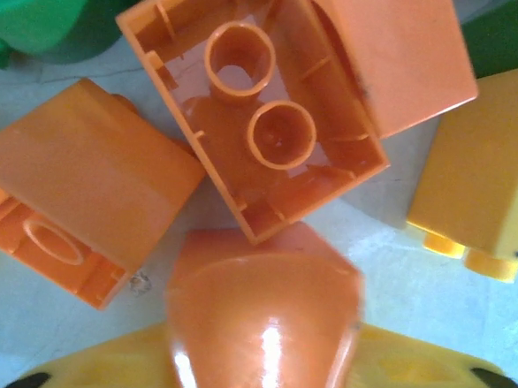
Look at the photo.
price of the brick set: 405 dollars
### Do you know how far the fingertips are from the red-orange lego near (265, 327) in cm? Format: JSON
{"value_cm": 3.6}

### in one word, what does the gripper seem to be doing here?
grasping

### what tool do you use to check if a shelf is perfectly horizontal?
a spirit level

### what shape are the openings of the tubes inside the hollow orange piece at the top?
round, like circles

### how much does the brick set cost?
the brick set costs 405 dollars.

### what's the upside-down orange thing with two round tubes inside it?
a toy building brick

